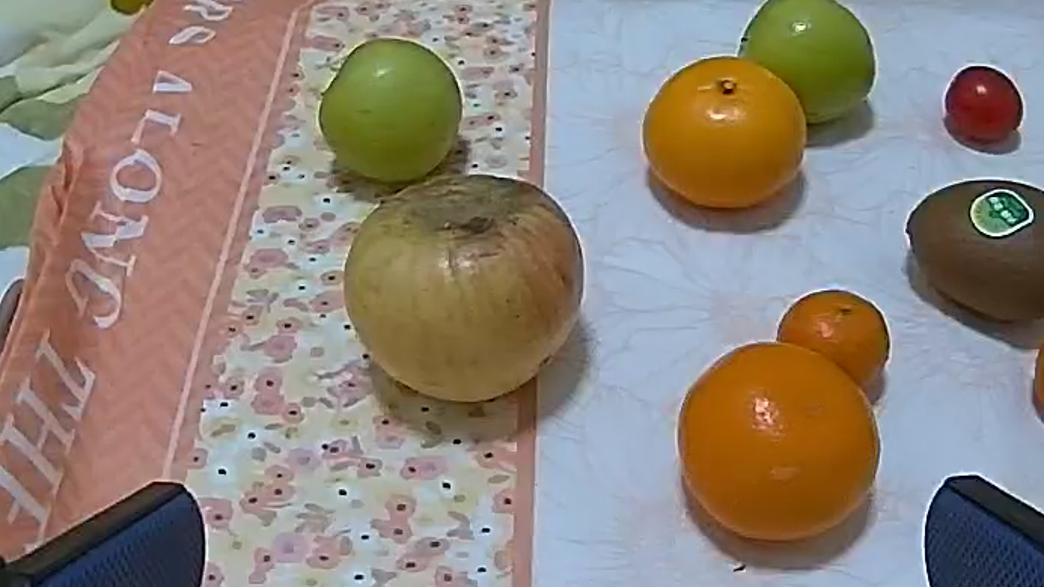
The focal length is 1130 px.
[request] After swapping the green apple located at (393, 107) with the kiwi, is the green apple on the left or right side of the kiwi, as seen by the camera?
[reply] right
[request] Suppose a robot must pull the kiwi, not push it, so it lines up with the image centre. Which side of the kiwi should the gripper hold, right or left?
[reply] left
